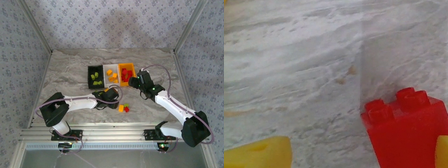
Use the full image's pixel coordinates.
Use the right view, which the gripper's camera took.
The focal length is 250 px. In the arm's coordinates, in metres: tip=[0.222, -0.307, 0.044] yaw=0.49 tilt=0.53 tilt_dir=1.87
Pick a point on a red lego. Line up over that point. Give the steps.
Red lego: at (409, 148)
Going straight down, the gripper lands at: (356, 132)
Error right in the picture: about 0.020 m
Error up in the picture: about -0.001 m
Picture right, in the arm's axes = (cos(yaw), sin(yaw)) = (cos(0.49), sin(0.49)) = (0.882, 0.471)
Picture up, in the arm's axes = (-sin(yaw), cos(yaw)) = (-0.471, 0.882)
Move = error right * picture right + error up * picture up = 0.020 * (0.882, 0.471) + (-0.001) * (-0.471, 0.882) = (0.018, 0.009) m
Goal = tip + move = (0.222, -0.307) + (0.018, 0.009) = (0.240, -0.298) m
Distance to move = sqrt(0.018^2 + 0.009^2) = 0.02012 m
Lined up before the move (within 0.02 m)? 0.02012 >= 0.02, so no
